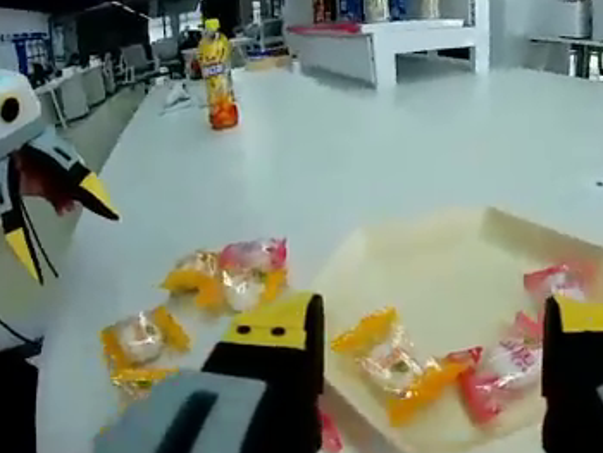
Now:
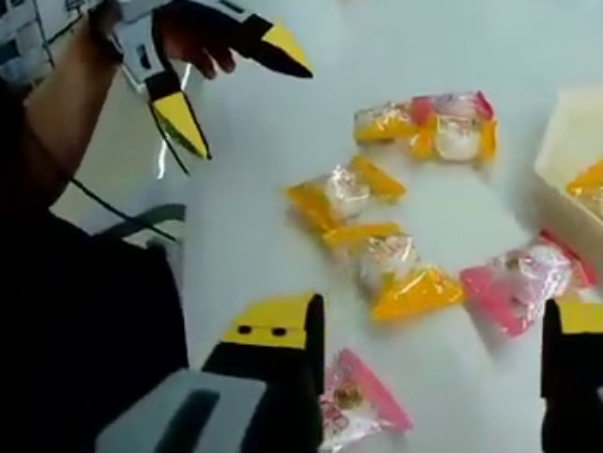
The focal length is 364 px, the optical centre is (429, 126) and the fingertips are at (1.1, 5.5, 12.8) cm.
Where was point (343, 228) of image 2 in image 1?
[126, 370]
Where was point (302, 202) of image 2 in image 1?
[106, 345]
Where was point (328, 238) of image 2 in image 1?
[116, 380]
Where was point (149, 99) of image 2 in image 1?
[3, 231]
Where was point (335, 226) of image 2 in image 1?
[127, 369]
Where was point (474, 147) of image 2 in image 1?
[257, 299]
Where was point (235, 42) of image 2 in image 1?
[65, 186]
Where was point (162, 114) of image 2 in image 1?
[11, 246]
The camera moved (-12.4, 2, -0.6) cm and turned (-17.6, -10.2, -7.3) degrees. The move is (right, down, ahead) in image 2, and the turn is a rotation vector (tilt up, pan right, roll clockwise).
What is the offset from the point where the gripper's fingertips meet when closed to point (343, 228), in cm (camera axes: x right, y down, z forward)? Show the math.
Match in image 1: (126, 370)
Lens distortion: too large to triangulate
Depth by eye ≈ 19.7 cm
Right of the camera ≈ -4.9 cm
Down from the camera ≈ 5.8 cm
Offset = (right, down, depth) - fingertips = (-4.9, 5.8, 19.7) - (1.1, 5.5, 12.8) = (-6.0, 0.3, 6.9) cm
Is that point where the fingertips would close? no
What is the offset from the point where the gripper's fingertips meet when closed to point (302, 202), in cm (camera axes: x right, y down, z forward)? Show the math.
Match in image 1: (106, 345)
Lens distortion: too large to triangulate
Depth by eye ≈ 21.7 cm
Right of the camera ≈ -8.1 cm
Down from the camera ≈ 4.8 cm
Offset = (right, down, depth) - fingertips = (-8.1, 4.8, 21.7) - (1.1, 5.5, 12.8) = (-9.2, -0.7, 8.9) cm
Is that point where the fingertips would close? no
